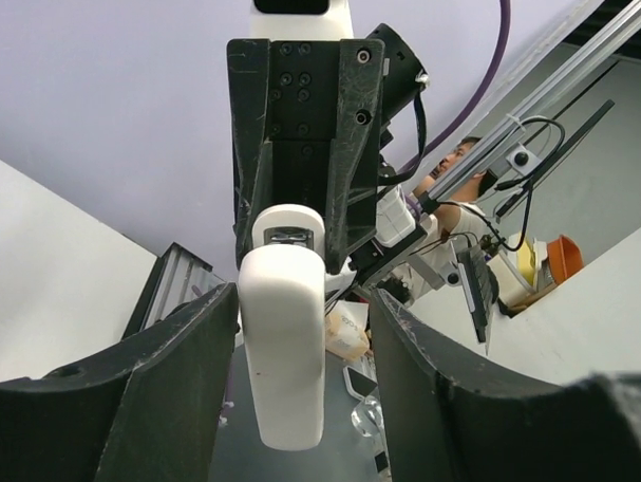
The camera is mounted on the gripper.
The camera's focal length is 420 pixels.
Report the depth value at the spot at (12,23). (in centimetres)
Depth: 58.1 cm.

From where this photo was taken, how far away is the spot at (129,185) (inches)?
Maybe 28.4 in.

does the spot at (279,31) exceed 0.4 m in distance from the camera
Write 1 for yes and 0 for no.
0

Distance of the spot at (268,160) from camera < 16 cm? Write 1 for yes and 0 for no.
0

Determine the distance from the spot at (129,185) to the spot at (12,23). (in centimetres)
Roughly 27.2 cm.

